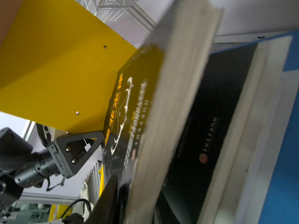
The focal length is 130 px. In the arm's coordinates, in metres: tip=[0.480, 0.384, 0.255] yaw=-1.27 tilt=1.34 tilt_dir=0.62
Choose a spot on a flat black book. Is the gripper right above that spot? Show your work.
Flat black book: pixel (213, 118)
Spot straight below the gripper: (167, 189)
Offset right in the picture ~ 0.059 m
Offset up in the picture ~ 0.037 m
Picture right, in the arm's axes = (cos(yaw), sin(yaw)) = (cos(-1.27), sin(-1.27)) = (0.296, -0.955)
Picture up, in the arm's axes = (-sin(yaw), cos(yaw)) = (0.955, 0.296)
Move = offset right * picture right + offset up * picture up = 0.059 * (0.296, -0.955) + 0.037 * (0.955, 0.296) = (0.053, -0.045) m
Goal = tip + move = (0.480, 0.384) + (0.053, -0.045) = (0.533, 0.339) m
Distance to move = sqrt(0.053**2 + (-0.045)**2) = 0.070 m
Lined up (within 0.02 m)? 0.070 >= 0.02, so no
